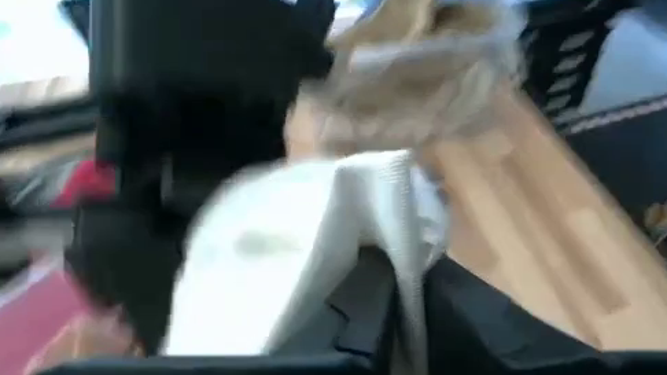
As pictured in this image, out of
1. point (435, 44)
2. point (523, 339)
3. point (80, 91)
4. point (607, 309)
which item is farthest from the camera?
point (80, 91)

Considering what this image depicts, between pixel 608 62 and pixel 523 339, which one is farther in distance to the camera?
pixel 608 62

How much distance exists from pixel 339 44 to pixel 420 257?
479mm

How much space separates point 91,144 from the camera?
0.630 metres

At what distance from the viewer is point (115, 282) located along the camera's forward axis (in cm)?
14.0

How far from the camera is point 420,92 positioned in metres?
0.510

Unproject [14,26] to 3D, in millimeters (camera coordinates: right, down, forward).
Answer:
(-1951, -985, 2839)

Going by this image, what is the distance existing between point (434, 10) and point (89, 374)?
0.546m

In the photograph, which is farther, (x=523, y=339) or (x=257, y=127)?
(x=257, y=127)

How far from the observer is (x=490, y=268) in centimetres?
42.5

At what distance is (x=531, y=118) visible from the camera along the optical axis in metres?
0.560

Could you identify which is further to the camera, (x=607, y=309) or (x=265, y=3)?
(x=607, y=309)

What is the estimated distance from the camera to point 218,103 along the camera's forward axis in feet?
0.496

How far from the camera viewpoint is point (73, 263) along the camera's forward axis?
0.448ft

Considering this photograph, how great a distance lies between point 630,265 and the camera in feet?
1.330

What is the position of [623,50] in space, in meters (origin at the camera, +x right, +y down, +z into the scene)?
(1.383, -0.655, 2.023)

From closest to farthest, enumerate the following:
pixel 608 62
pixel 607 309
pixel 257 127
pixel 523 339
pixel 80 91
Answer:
pixel 523 339
pixel 257 127
pixel 607 309
pixel 80 91
pixel 608 62

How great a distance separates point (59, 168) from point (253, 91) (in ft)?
1.727

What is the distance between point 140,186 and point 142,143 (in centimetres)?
1.4

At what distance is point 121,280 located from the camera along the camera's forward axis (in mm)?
141

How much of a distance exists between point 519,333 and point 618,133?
6.327 ft

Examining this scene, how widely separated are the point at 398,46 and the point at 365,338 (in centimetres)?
45.5

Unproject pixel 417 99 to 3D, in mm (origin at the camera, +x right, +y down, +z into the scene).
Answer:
(99, -102, 515)
